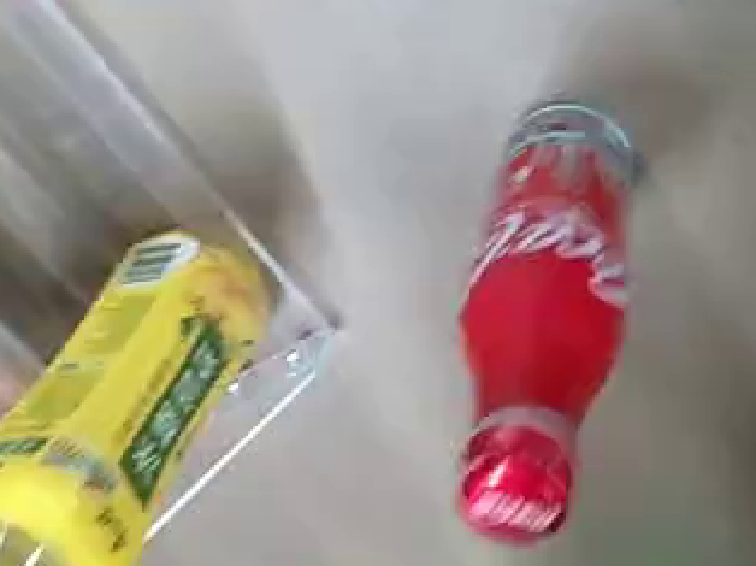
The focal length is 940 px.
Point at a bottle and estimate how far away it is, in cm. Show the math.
Position in the image: (542, 319)
Edges: (466, 303), (620, 342)
Size in pixels = sqrt((620 - 466)**2 + (342 - 303)**2) = 159 px
True size ~ 4.4 cm
Distance = focal length * true size / size in pixels = 940 * 4.4 / 159 = 26.0 cm
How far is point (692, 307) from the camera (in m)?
0.40
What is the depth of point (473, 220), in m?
0.40
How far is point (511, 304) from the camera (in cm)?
24.9
